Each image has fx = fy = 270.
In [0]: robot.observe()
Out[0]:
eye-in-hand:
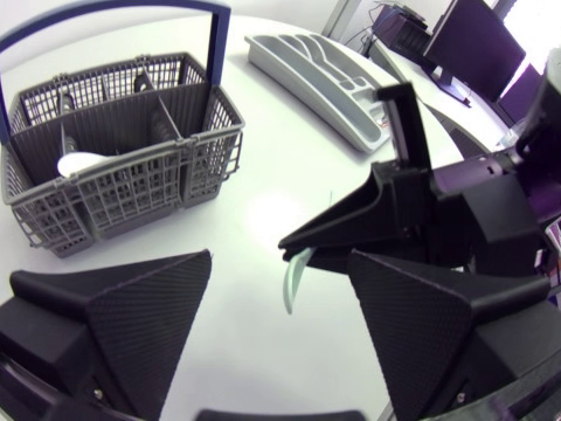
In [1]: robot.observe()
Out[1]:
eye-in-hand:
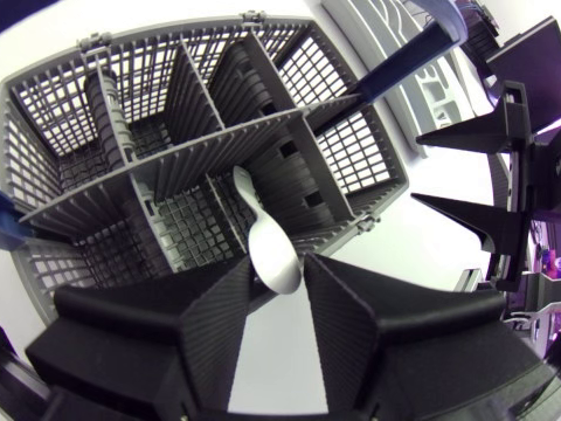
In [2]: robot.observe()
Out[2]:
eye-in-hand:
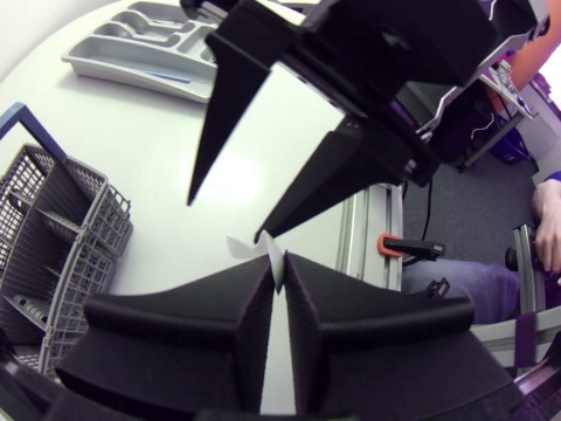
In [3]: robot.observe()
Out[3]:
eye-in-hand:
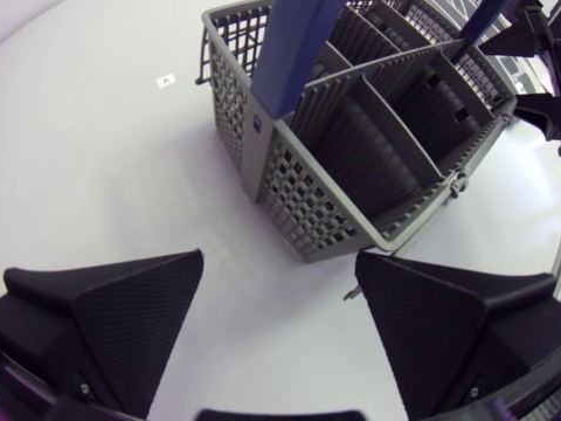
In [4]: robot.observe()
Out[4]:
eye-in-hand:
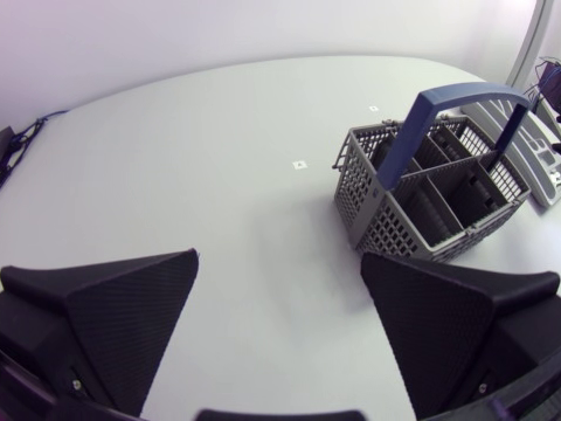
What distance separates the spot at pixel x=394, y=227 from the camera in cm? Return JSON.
{"value_cm": 22.4}

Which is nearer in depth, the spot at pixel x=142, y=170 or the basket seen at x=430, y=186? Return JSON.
{"value": "basket seen at x=430, y=186"}

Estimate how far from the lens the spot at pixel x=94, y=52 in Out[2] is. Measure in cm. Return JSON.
{"value_cm": 39.3}

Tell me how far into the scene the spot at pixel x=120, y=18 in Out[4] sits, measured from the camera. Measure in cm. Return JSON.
{"value_cm": 38.3}

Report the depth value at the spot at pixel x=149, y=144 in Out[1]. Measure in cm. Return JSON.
{"value_cm": 19.9}

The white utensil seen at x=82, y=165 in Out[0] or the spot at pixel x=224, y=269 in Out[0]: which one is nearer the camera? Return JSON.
{"value": "white utensil seen at x=82, y=165 in Out[0]"}

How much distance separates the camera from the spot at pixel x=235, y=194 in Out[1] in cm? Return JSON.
{"value_cm": 22.7}

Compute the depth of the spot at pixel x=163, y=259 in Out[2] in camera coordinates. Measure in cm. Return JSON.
{"value_cm": 30.4}

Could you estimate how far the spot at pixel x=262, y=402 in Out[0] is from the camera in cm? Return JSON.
{"value_cm": 21.0}

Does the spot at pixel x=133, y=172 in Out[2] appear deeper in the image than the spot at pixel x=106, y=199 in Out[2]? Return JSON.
{"value": true}

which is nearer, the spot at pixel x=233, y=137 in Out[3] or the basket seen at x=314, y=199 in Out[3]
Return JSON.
{"value": "basket seen at x=314, y=199 in Out[3]"}

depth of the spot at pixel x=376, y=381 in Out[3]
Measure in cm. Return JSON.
{"value_cm": 18.5}

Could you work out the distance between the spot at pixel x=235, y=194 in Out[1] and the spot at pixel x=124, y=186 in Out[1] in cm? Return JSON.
{"value_cm": 12.5}

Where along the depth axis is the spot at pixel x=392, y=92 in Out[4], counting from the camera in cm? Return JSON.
{"value_cm": 53.4}

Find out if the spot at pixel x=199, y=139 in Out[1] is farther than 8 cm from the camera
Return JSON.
{"value": true}

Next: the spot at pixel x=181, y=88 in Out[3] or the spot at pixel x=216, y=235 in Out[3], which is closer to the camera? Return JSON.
{"value": "spot at pixel x=216, y=235 in Out[3]"}

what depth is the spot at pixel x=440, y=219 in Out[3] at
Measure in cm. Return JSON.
{"value_cm": 23.6}

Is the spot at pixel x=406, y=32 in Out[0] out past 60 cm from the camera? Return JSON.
{"value": true}

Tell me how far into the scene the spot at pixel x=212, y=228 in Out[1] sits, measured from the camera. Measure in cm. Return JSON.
{"value_cm": 21.6}

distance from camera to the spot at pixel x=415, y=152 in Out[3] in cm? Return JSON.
{"value_cm": 12.9}

